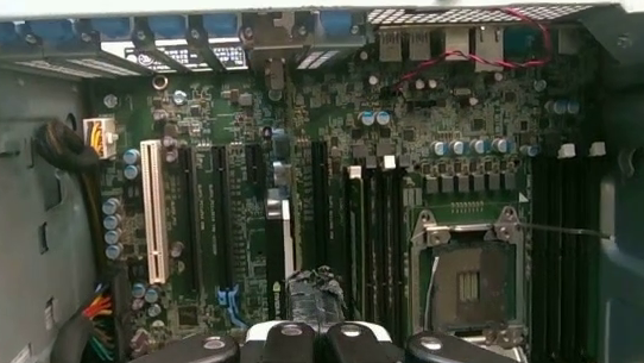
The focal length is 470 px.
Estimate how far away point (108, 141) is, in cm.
26.5
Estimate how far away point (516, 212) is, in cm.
30.4
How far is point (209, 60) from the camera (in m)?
0.225
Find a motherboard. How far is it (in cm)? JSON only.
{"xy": [374, 169], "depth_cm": 28.2}
